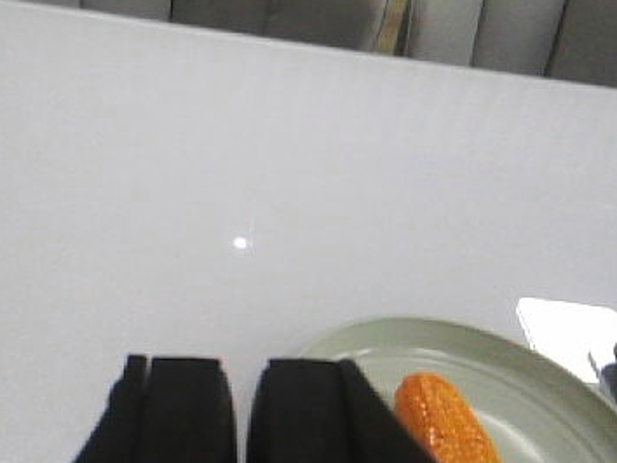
Which of the spot at (81, 404) or the spot at (339, 218) is the shorter distance from the camera?
=> the spot at (81, 404)
Quick one: the spot at (328, 279) nearer the lens than the spot at (490, 197)? Reply YES or NO.
=> YES
Give me the range from the camera to the spot at (396, 164). (in centimetres)
=> roughly 69.5 centimetres
